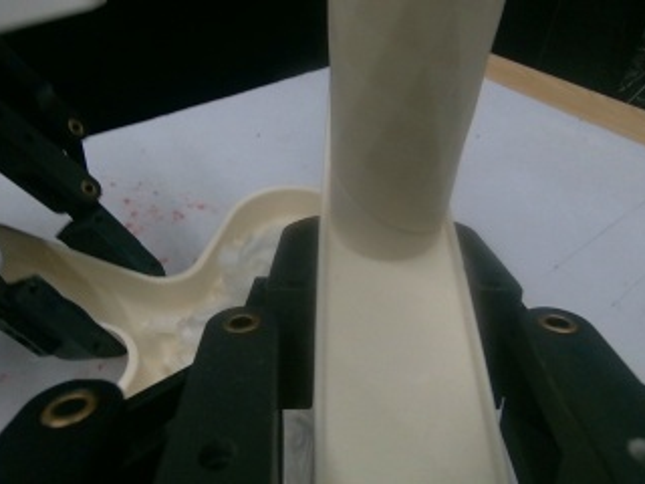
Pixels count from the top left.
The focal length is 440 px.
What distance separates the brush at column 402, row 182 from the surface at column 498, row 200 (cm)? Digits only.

19.5

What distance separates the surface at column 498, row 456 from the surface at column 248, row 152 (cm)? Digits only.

26.8

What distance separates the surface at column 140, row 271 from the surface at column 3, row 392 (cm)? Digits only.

7.4

